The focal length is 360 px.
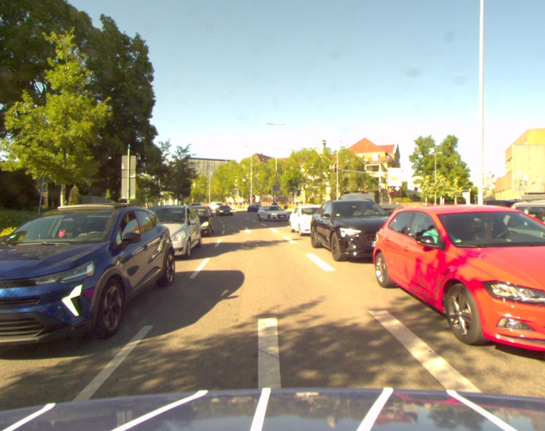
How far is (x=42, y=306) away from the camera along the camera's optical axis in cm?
345

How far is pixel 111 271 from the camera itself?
4.33m

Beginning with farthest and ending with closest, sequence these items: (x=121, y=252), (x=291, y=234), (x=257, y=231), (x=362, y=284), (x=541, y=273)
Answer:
1. (x=257, y=231)
2. (x=291, y=234)
3. (x=362, y=284)
4. (x=121, y=252)
5. (x=541, y=273)

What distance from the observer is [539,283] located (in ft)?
11.4

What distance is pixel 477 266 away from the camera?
393 centimetres

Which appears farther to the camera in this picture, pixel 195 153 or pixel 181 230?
pixel 195 153

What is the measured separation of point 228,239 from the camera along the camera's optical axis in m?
17.2

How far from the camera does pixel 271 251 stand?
12.7 meters

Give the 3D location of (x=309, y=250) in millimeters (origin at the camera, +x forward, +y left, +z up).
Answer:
(12457, -1244, -1216)

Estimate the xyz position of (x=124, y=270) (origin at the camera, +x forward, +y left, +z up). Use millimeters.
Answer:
(4752, 1968, -721)

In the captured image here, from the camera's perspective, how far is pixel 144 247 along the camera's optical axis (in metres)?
5.75

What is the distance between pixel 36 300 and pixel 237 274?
5.39m

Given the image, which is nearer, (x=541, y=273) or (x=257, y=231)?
(x=541, y=273)

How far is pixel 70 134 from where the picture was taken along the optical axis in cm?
938

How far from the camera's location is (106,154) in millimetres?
26912

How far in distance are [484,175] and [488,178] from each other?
17cm

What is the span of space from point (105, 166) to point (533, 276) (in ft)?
97.8

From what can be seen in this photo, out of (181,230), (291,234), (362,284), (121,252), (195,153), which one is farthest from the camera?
(195,153)

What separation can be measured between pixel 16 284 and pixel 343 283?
18.2 ft

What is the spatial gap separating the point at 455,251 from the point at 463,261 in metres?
1.22

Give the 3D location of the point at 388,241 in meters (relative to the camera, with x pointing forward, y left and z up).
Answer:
(6.08, -1.93, -0.44)

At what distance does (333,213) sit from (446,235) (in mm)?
5330

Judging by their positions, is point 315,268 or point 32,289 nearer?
point 32,289
